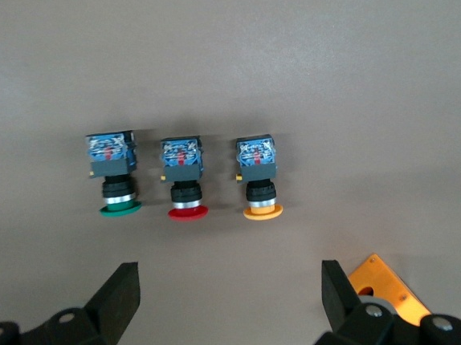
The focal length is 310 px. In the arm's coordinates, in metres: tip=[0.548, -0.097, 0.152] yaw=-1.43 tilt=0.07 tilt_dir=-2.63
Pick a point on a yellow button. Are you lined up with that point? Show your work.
Yellow button: pixel (260, 179)
Where the gripper would land: (235, 184)
Error right in the picture ≈ 0.025 m
Error up in the picture ≈ 0.012 m
Picture right, in the arm's axes = (cos(yaw), sin(yaw)) = (cos(-1.43), sin(-1.43)) = (0.140, -0.990)
Picture up, in the arm's axes = (-sin(yaw), cos(yaw)) = (0.990, 0.140)
Move = error right × picture right + error up × picture up = 0.025 × (0.140, -0.990) + 0.012 × (0.990, 0.140) = (0.015, -0.023) m
New position = tip + move = (0.548, -0.097) + (0.015, -0.023) = (0.563, -0.120) m
Length of the move = √(0.015² + (-0.023)²) = 0.027 m
Lined up (within 0.02 m)? 0.027 ≥ 0.02, so no
